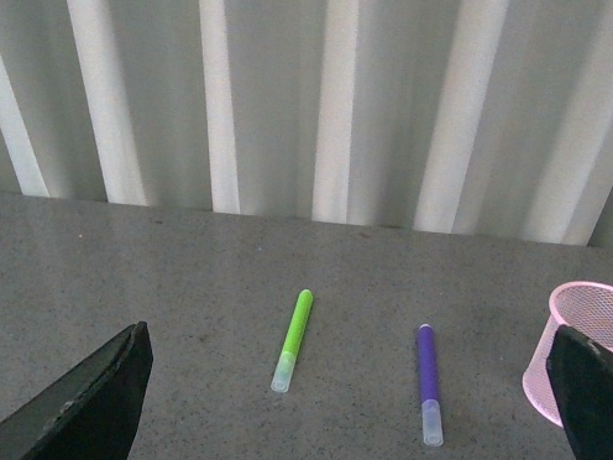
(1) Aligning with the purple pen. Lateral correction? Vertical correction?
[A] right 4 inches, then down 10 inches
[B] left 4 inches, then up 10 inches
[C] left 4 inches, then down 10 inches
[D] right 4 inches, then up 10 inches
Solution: [A]
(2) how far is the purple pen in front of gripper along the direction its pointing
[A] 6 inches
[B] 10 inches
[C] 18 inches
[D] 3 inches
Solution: [B]
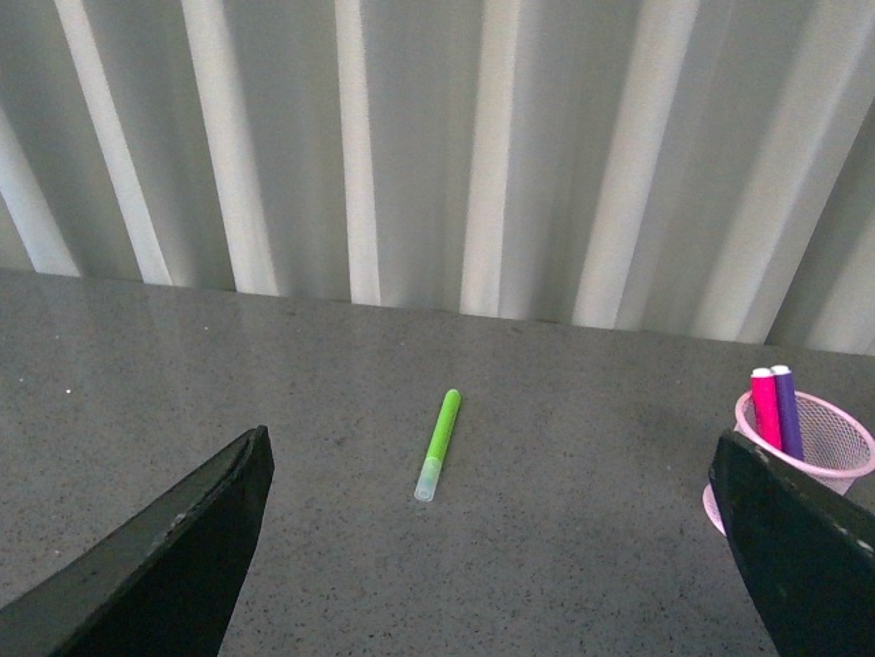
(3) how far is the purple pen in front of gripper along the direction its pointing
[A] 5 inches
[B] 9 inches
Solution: [B]
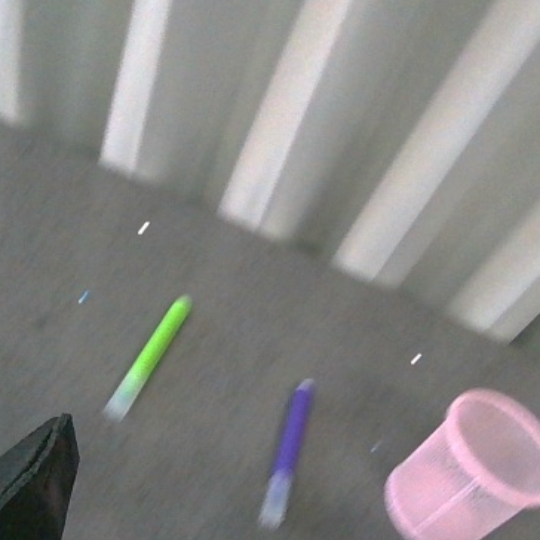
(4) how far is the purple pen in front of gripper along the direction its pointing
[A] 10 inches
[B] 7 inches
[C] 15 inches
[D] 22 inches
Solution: [A]
